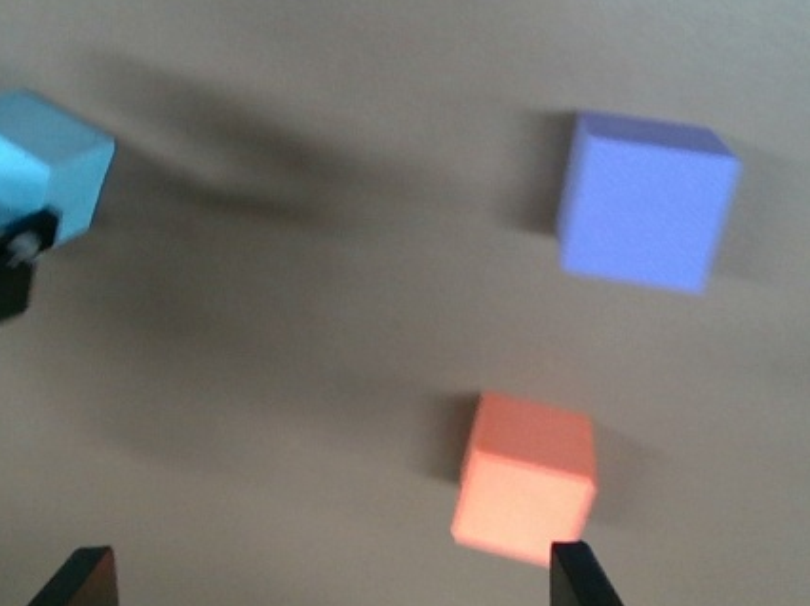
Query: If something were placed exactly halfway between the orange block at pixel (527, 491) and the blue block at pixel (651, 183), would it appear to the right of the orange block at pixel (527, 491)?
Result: Yes.
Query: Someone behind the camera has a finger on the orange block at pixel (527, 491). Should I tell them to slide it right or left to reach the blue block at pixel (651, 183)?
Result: Right.
